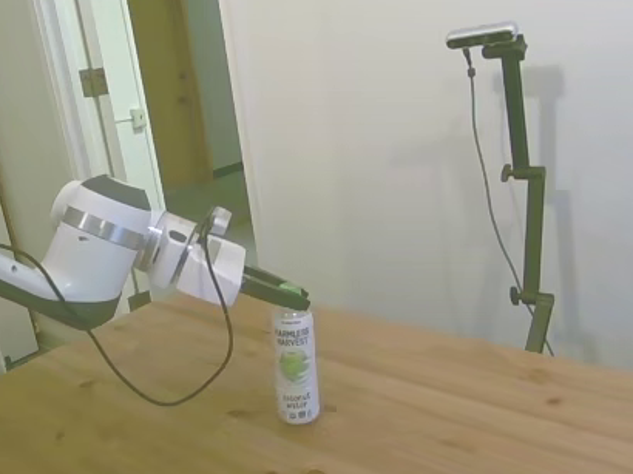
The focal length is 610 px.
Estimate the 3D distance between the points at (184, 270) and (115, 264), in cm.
8.4
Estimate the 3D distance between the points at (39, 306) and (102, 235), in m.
0.10
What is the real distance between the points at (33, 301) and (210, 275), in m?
0.20
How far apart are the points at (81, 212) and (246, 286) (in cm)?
23.2
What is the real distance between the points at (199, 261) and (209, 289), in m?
0.04
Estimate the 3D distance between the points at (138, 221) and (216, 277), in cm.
11.4
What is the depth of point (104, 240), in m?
0.69
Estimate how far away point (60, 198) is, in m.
0.77
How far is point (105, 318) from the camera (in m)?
0.71
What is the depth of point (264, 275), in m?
0.85
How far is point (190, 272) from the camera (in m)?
0.73
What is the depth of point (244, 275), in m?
0.80
